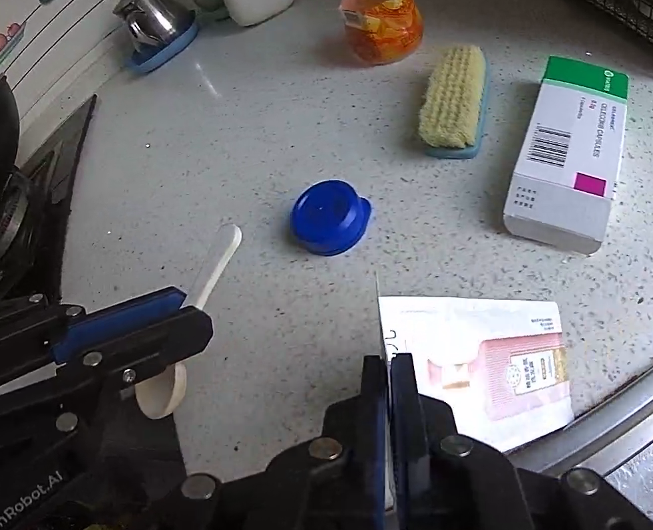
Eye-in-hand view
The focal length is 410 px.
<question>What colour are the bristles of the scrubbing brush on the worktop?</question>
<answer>Pale yellow</answer>
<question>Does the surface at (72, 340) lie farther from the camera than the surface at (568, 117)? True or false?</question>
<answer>False.</answer>
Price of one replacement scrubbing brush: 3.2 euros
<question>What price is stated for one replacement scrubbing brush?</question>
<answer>3.2 euros</answer>
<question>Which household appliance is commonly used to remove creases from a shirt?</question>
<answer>A clothes iron</answer>
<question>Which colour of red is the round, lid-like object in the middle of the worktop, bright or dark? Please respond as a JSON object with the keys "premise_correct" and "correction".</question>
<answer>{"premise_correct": false, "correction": "The round, lid-like object is blue, not red."}</answer>
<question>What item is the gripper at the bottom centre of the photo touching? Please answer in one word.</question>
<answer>Packet</answer>
